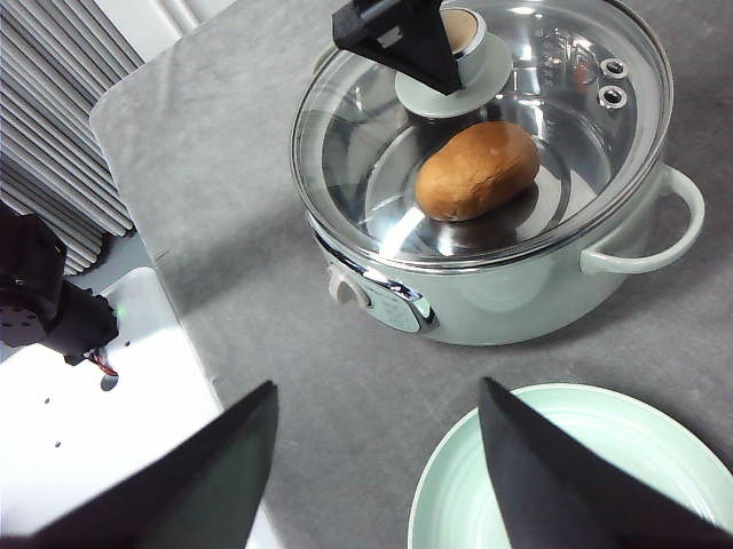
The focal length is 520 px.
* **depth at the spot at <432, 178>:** 14.6 inches
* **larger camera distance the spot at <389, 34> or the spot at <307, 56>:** The spot at <307, 56>
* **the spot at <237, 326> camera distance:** 18.8 inches
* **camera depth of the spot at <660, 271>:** 15.3 inches
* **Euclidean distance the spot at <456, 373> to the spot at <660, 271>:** 6.7 inches
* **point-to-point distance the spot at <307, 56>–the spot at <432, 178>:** 13.7 inches
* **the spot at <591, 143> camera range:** 14.8 inches
